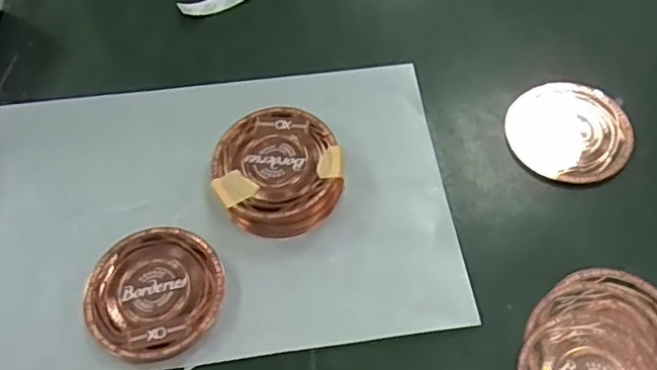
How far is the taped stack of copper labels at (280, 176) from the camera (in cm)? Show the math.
Endpoints: (211, 178), (343, 178)
Physical span ≈ 6.4 cm
Span in pixels = 343 - 211 = 132 px
Focal length ≈ 610 px
Depth = focal length × physical span / span in pixels = 610 × 6.4 / 132 = 29.6 cm
